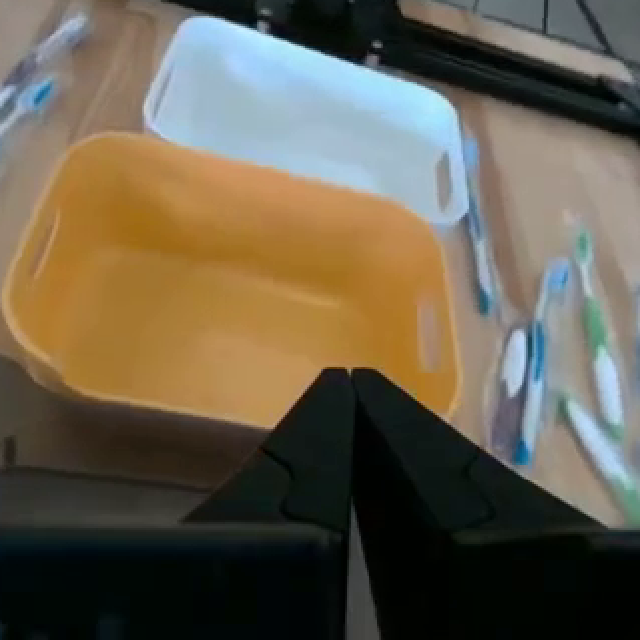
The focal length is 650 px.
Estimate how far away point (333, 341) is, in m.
0.39
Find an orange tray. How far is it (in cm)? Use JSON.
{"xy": [212, 278], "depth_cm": 39.0}
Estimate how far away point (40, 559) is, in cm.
3.5
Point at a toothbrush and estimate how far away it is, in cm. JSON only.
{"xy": [583, 252], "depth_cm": 52.1}
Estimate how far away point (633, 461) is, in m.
0.40
